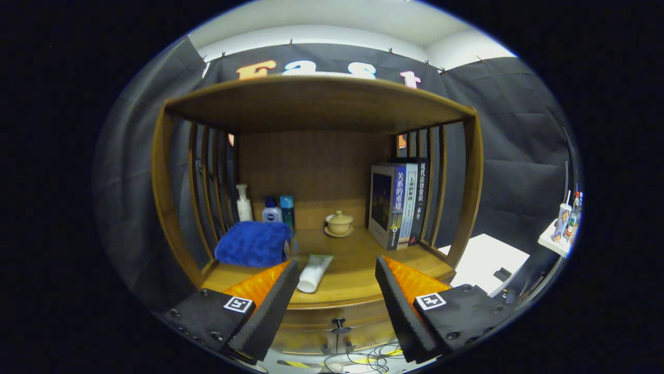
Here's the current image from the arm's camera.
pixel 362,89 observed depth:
20.5 cm
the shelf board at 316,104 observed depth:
27.4 cm
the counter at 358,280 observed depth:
30.6 cm
